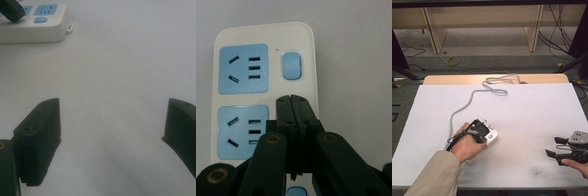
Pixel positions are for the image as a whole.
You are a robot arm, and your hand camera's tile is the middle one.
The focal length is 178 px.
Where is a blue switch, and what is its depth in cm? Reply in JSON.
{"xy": [292, 64], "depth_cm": 11.9}
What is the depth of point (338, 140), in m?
0.070
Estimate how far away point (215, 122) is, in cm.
12.0
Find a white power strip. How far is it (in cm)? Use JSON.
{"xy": [266, 82], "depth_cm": 12.0}
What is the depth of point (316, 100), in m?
0.117
